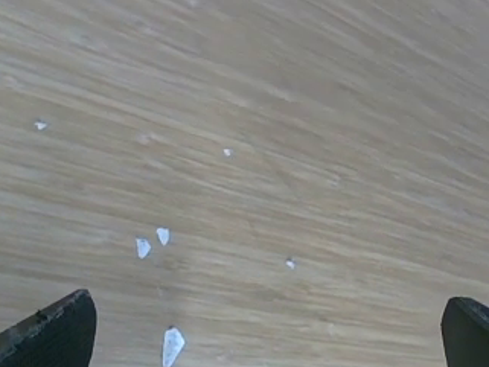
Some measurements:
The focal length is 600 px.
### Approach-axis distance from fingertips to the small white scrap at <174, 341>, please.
3.8 centimeters

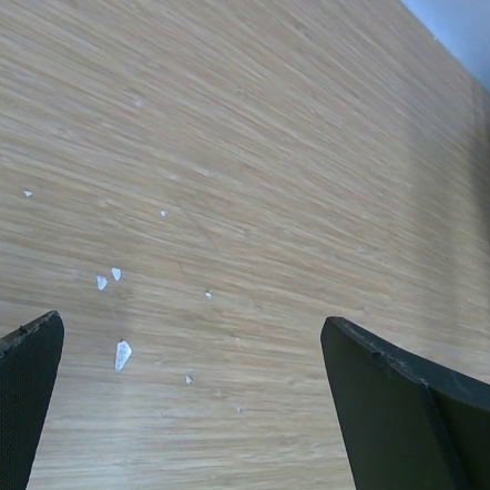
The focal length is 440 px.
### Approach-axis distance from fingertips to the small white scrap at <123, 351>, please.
3.7 centimeters

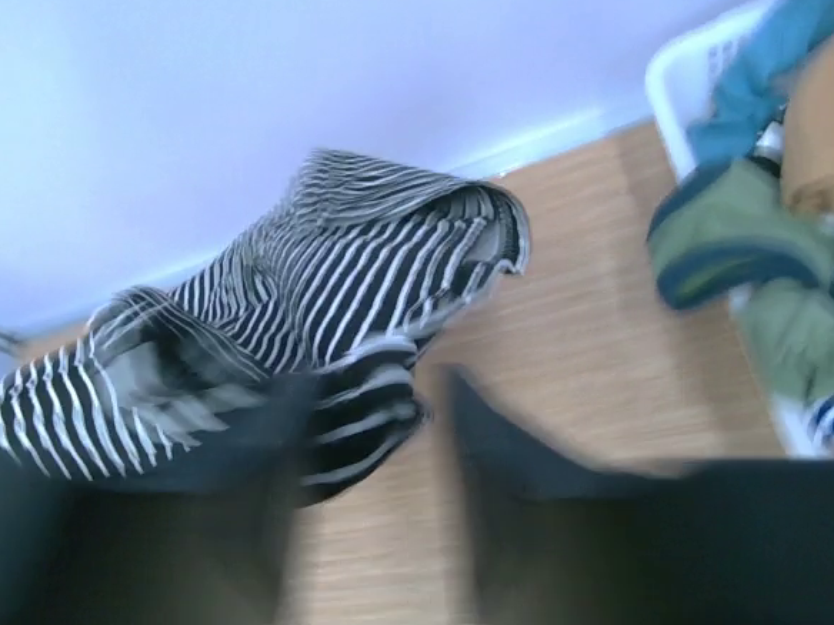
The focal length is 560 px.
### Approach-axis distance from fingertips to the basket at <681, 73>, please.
30.9 centimeters

